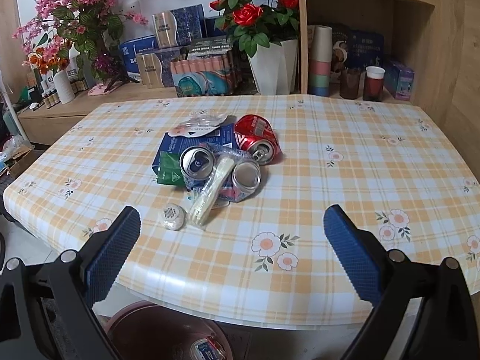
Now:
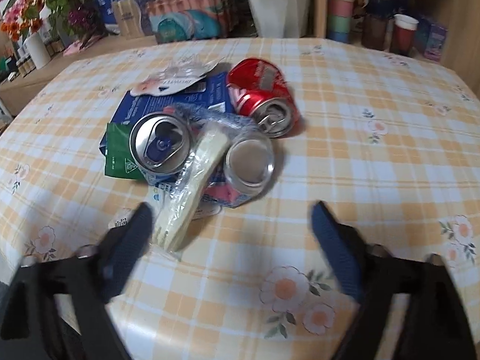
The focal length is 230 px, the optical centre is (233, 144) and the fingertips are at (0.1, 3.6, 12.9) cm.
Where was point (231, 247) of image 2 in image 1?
[235, 222]
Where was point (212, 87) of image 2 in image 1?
[224, 133]
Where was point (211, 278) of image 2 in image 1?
[223, 239]
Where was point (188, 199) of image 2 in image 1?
[211, 194]
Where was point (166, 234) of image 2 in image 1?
[198, 213]
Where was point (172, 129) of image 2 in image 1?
[203, 156]
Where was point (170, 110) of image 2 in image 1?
[203, 145]
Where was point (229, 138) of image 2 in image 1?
[235, 161]
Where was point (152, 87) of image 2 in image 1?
[184, 131]
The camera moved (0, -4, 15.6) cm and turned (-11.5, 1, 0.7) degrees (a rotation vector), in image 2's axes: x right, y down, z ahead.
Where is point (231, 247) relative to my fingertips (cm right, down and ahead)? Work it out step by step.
In image 1: (235, 222)
Lens distortion: small
Corrected for the turn = (235, 222) rotated by (11.5, -1, -0.7) degrees = (232, 173)
Parallax in y = 173 - 247 = -74 px
Pixels from centre = 173 - 144 = 29 px
Depth = (focal length * move down - pixels from centre * move ahead) / parallax = (230 * (-4) - 29 * 15.6) / (-74) = (-920 - 452.4) / (-74) = -1372.4 / (-74) = 18.5 cm
Right of the camera: about -0.2 cm
Down from the camera: about 8.9 cm
Offset = (right, down, depth) - fingertips = (-0.2, 8.9, 18.5) - (0.1, 3.6, 12.9) = (-0.3, 5.3, 5.6) cm
Between the fingers? no
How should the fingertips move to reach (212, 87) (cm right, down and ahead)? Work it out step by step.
In image 1: (224, 133)
Lens distortion: small
Corrected for the turn = (224, 133) rotated by (11.5, -1, -0.7) degrees = (219, 86)
Parallax in x = 219 - 212 = 7 px, too small to triangulate
Depth: about 27.9 cm
Right of the camera: about -2.6 cm
Down from the camera: about -7.2 cm
Offset = (right, down, depth) - fingertips = (-2.6, -7.2, 27.9) - (0.1, 3.6, 12.9) = (-2.7, -10.8, 15.0) cm
Between the fingers? no
